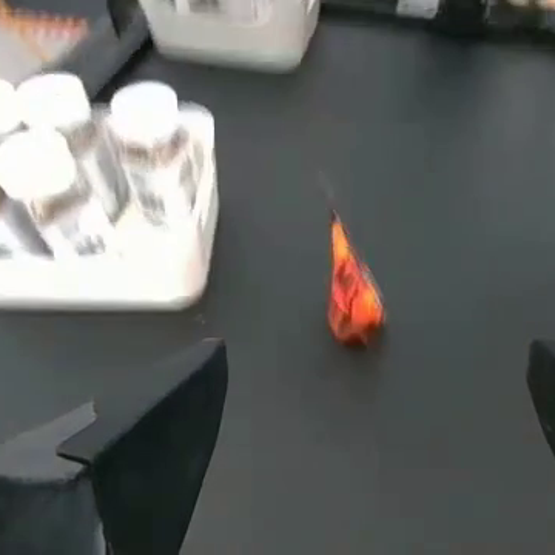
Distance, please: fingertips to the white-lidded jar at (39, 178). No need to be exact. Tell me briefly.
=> Close to 0.28 m.
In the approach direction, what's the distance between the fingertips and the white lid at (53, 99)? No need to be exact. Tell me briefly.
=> Roughly 0.26 m ahead of the tips.
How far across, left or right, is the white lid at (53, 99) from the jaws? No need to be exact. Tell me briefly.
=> From here, 0.20 m left.
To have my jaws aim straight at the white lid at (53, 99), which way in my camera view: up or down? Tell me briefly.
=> Needs to go up.
